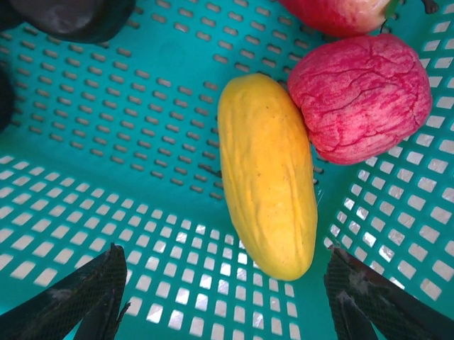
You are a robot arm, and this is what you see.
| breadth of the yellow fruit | 2.0 inches |
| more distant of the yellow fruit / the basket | the basket |
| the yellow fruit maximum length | 4.6 inches |
